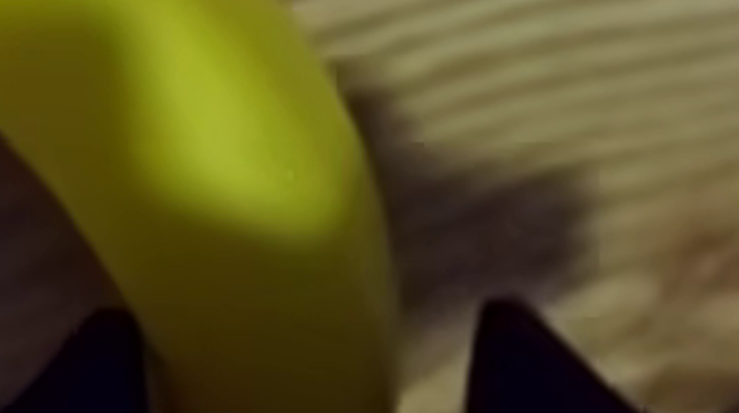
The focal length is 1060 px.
camera depth of the banana at pixel [116, 28] (centimeters) = 11
camera depth of pixel [650, 83] (centimeters) = 16
proximity winner pixel [420, 157] vs pixel [36, 64] = pixel [36, 64]
lens-to-pixel [217, 263] distance (centimeters) = 12
pixel [201, 255] camera distance (centimeters) = 12
measured depth of pixel [737, 91] (centimeters) = 17
pixel [217, 263]–the banana at pixel [116, 28] distance (centimeters) = 3
pixel [223, 310] depth (centimeters) = 12
